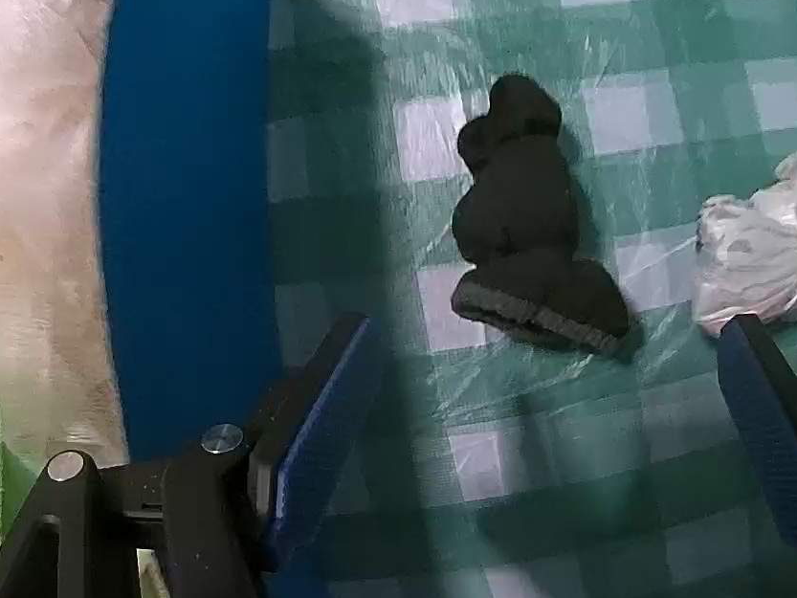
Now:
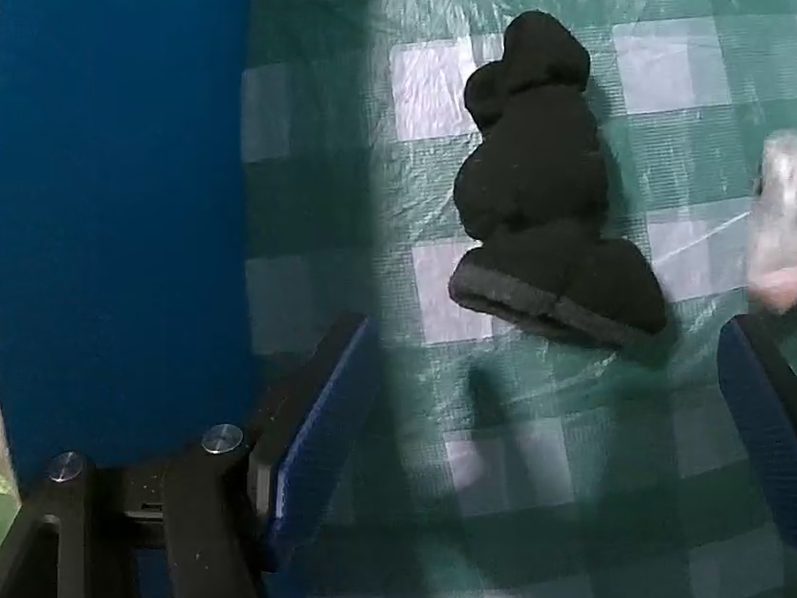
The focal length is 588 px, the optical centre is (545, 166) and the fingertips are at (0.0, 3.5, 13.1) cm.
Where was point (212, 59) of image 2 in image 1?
[239, 115]
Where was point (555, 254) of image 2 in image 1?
[537, 274]
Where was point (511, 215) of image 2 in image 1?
[501, 244]
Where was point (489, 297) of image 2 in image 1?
[483, 308]
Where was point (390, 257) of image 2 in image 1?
[400, 281]
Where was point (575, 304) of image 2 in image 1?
[553, 312]
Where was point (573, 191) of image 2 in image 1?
[551, 222]
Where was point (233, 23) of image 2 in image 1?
[255, 83]
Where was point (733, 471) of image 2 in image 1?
[700, 457]
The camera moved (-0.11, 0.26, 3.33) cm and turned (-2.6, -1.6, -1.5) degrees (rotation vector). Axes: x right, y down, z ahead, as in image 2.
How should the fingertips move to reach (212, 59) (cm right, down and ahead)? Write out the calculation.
Same point in image 1: (239, 115)
Lens distortion: too large to triangulate
Depth ≈ 14.3 cm
Right of the camera ≈ -9.3 cm
Down from the camera ≈ -3.0 cm
Offset = (right, down, depth) - fingertips = (-9.3, -3.0, 14.3) - (0.0, 3.5, 13.1) = (-9.3, -6.5, 1.2) cm
Is that point where the fingertips would close? no
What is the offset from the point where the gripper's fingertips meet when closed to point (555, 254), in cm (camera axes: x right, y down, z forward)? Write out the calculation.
Same point in image 1: (537, 274)
Lens distortion: small
Without the rotation = (537, 274) rotated by (2.6, 1.6, 1.5) degrees = (551, 247)
Parallax in y = 247 - 254 = -7 px, too small to triangulate
Depth ≈ 12.5 cm
Right of the camera = (x - centre x) × depth / focal length = (555 - 545) × 12.5 / 588 = 0.2 cm
Down from the camera = (y - centre y) × depth / focal length = (254 - 166) × 12.5 / 588 = 1.9 cm
Offset = (right, down, depth) - fingertips = (0.2, 1.9, 12.5) - (0.0, 3.5, 13.1) = (0.2, -1.6, -0.6) cm
Is that point where the fingertips would close? maybe
